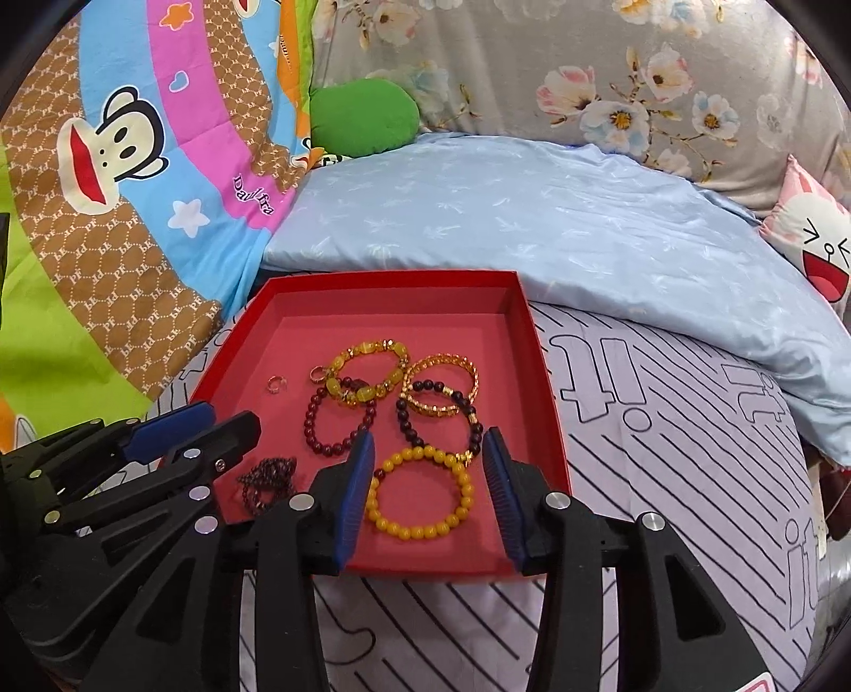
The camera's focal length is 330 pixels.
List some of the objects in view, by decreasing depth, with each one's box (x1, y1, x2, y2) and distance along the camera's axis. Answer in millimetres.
- green pillow: [310, 78, 419, 158], 723 mm
- light blue blanket: [264, 136, 851, 466], 386 mm
- red box: [193, 270, 570, 579], 315 mm
- gold ring: [266, 375, 287, 394], 261 mm
- gold bracelet: [400, 353, 479, 417], 238 mm
- gold bracelet: [309, 340, 409, 407], 234 mm
- dark brown bead bracelet: [396, 380, 483, 465], 216 mm
- dark brown bead bracelet: [304, 377, 377, 457], 212 mm
- dark brown bead bracelet: [236, 457, 297, 516], 176 mm

